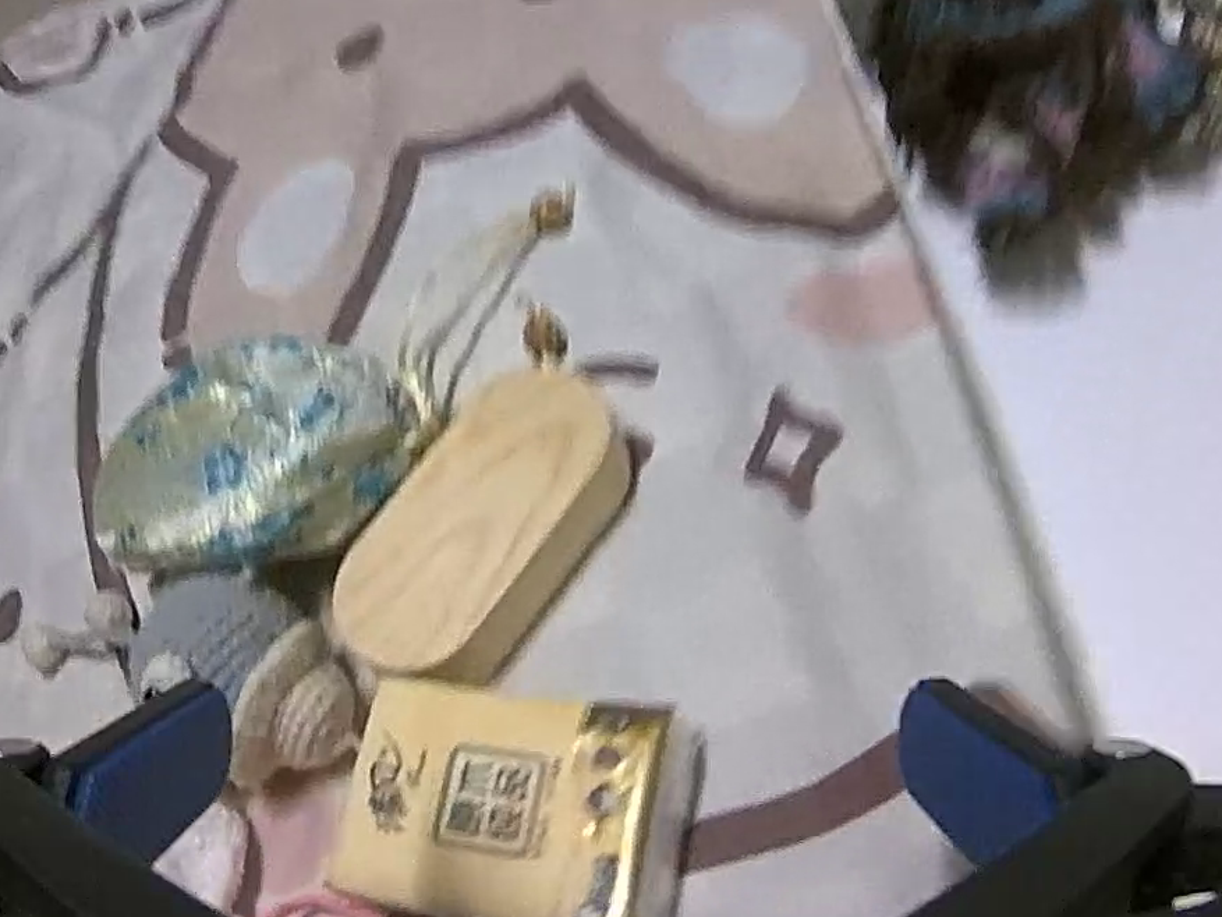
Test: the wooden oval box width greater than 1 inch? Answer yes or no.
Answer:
yes
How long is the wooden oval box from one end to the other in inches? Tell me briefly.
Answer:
Looks like 4 inches.
